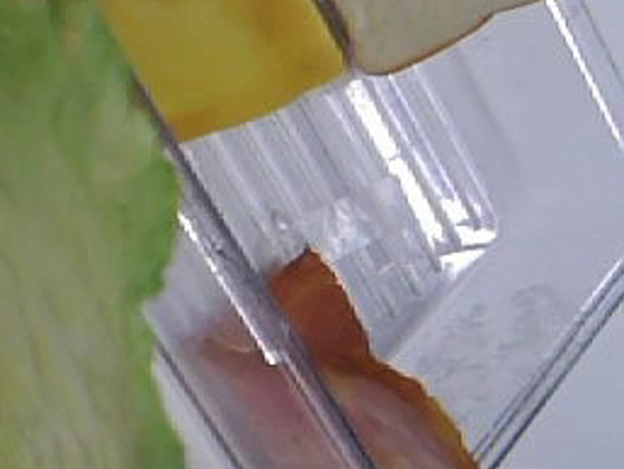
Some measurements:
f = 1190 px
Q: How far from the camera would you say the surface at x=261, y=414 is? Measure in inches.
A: 10.3in
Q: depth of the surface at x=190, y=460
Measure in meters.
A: 0.280m
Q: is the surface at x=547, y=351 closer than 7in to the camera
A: no
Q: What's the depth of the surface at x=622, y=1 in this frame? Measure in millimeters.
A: 422mm
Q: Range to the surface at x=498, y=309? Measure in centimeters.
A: 32.7cm
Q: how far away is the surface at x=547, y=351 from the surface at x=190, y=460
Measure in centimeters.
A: 9.0cm
